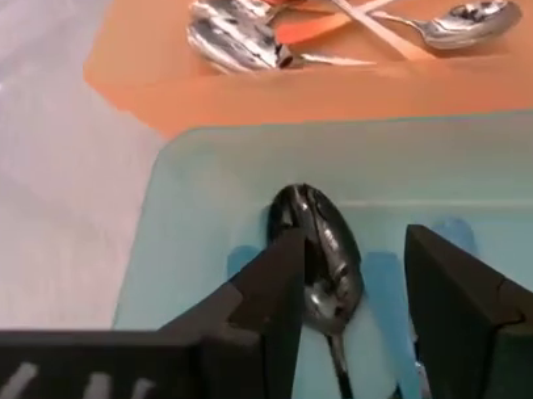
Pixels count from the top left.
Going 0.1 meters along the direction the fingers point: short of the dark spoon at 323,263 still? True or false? False
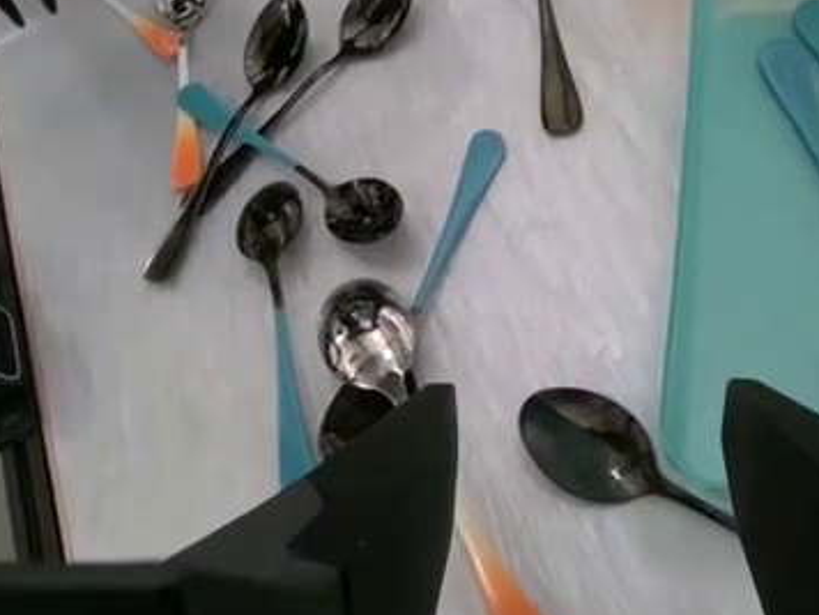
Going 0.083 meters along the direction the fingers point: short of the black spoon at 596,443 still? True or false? True
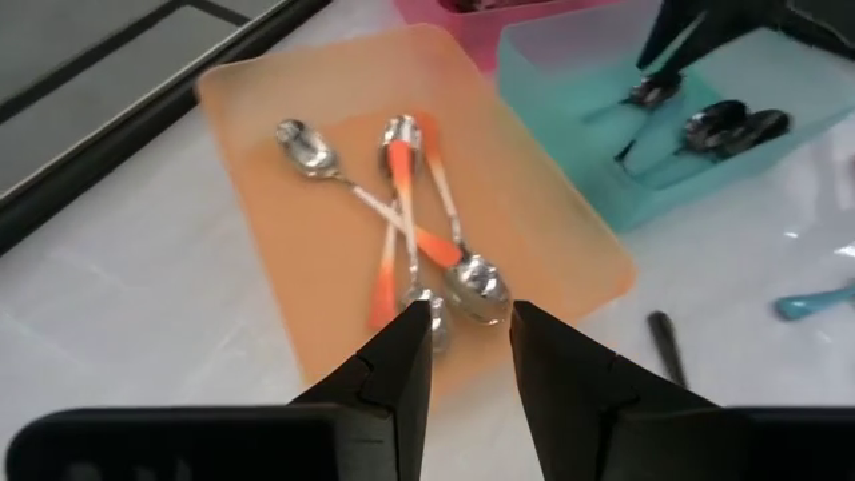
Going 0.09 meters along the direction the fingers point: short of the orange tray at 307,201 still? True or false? True
